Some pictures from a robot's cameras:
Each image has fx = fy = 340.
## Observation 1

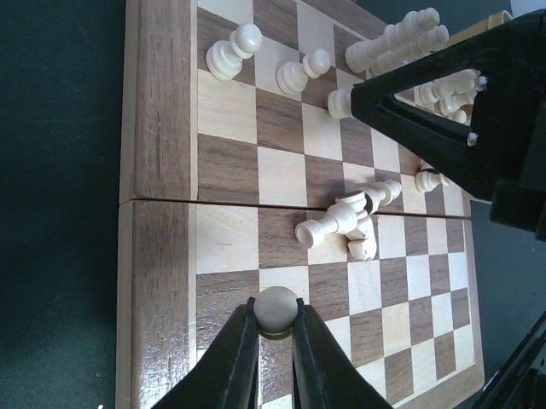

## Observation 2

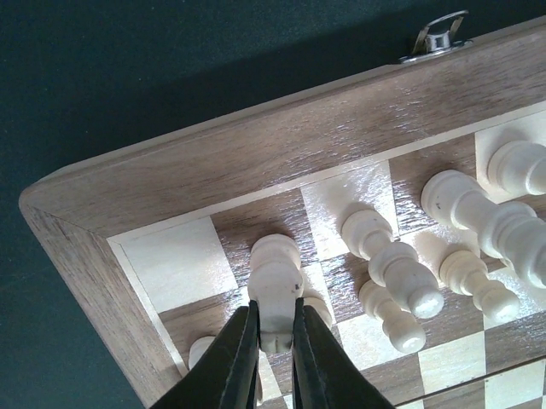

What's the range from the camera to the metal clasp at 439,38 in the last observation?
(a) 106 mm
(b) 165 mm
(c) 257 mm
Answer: (a) 106 mm
